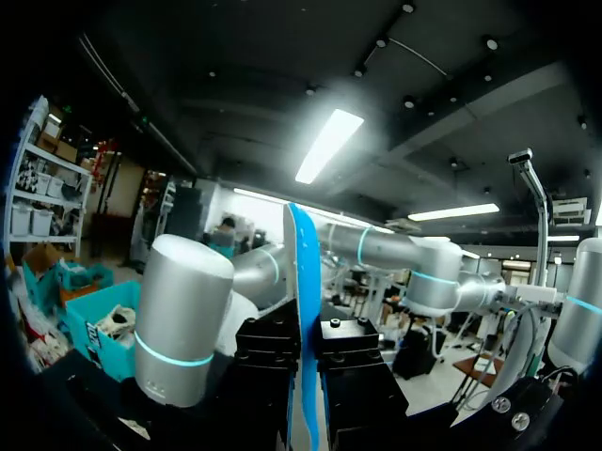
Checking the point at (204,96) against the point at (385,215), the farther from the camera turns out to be the point at (385,215).
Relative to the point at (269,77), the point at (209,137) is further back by 1.6 m.
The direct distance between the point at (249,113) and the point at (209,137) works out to 1.5 m.
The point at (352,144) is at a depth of 2.7 m.
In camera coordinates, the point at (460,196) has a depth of 2.8 m.
